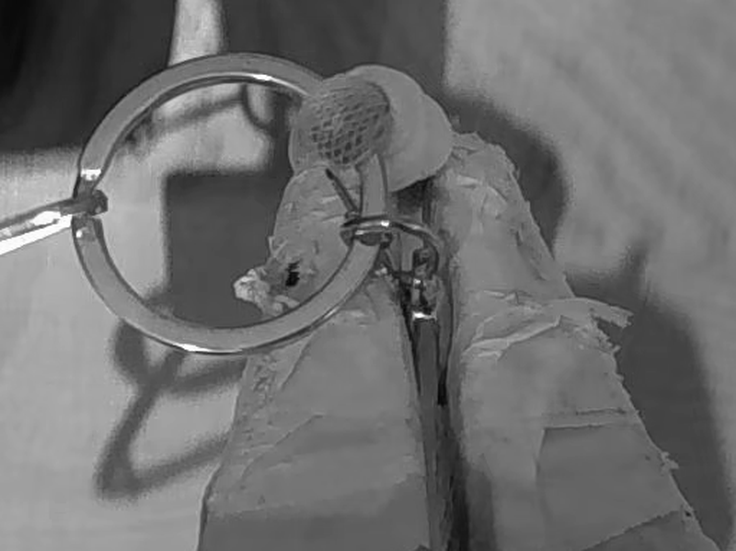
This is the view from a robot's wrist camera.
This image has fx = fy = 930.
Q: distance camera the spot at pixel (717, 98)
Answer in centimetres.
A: 28.5
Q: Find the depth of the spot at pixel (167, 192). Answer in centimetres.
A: 26.1
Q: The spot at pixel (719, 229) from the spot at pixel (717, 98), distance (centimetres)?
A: 4.2
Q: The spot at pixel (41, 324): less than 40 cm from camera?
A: Yes.
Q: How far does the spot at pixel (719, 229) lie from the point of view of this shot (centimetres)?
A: 30.0
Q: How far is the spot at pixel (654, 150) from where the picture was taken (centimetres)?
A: 28.6
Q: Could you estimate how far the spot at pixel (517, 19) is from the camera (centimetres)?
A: 26.4
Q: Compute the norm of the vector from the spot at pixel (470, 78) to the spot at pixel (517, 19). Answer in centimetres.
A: 2.1
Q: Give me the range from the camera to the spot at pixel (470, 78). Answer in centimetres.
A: 26.7
